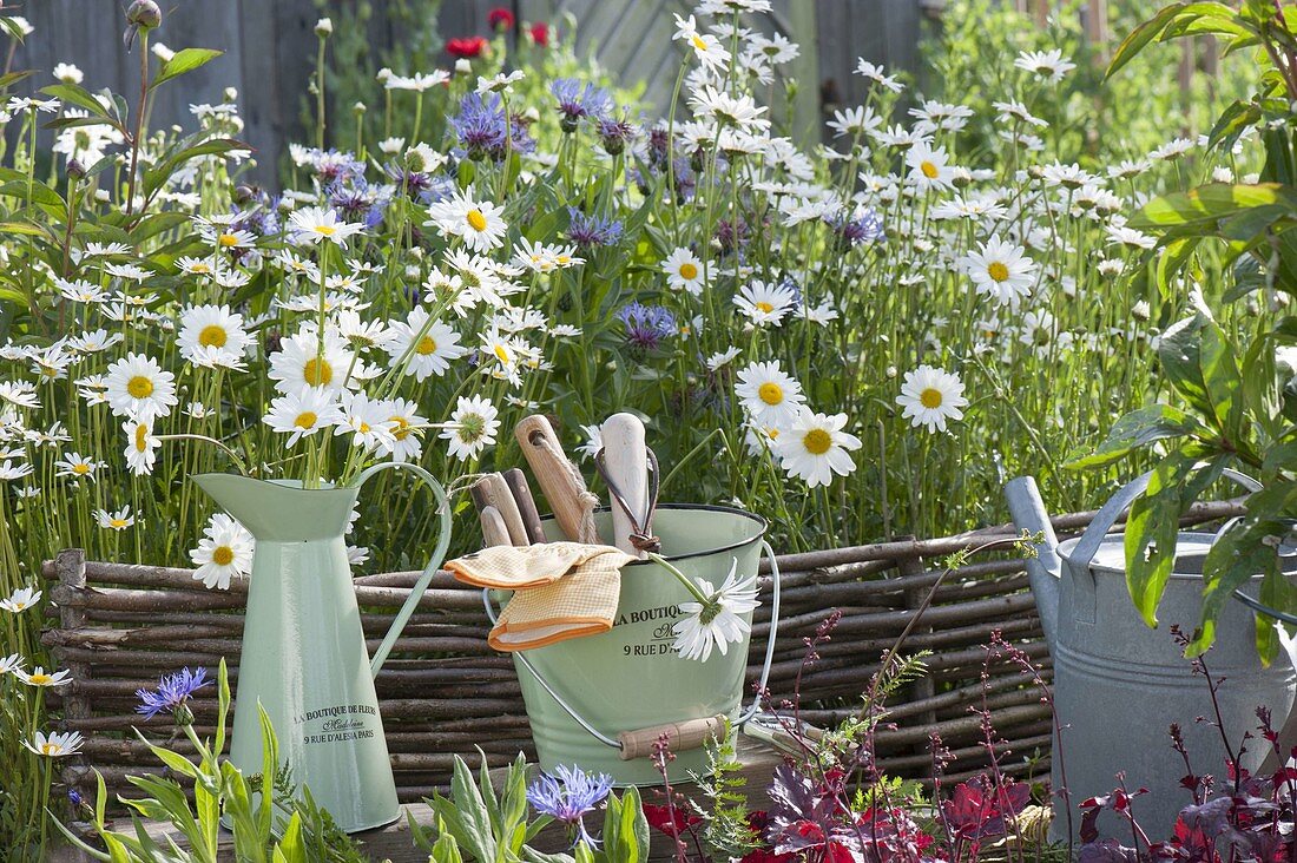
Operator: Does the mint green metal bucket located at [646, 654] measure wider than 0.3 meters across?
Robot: No.
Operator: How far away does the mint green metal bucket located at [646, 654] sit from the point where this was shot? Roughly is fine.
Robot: ~62 inches.
